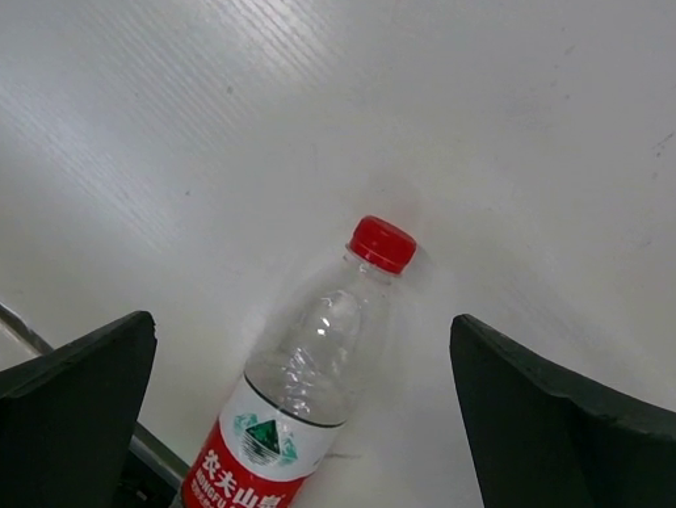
Order the spot at (145, 55) and the spot at (11, 474) by distance to the camera: which is closest? Tell me briefly.
=> The spot at (11, 474), by the look of it.
Roughly how far is the spot at (348, 117) from the spot at (15, 63) in the actual scene, in inches? Tell me briefly.
=> Best guess: 7 inches.
What's the camera depth reading for the spot at (59, 190), in inches? Tell me briefly.
=> Somewhere near 12 inches.
From where this photo was taken, how far away is the spot at (15, 63), in inches? Tell me briefly.
=> 11 inches, roughly.
Say how far the spot at (402, 361) is from the spot at (59, 190). I need it in inches. Tell me briefly.
=> Looks like 9 inches.
Work out how far the spot at (590, 85) is from the camera's viewpoint. I need it in inches. Tell me briefly.
=> About 11 inches from the camera.
How far is the spot at (348, 117) from me, looking through this camera, in inches? Tell me briefly.
=> Estimated at 11 inches.
Depth of the spot at (402, 361) from the viewer, in inches? Tell me briefly.
=> Close to 12 inches.
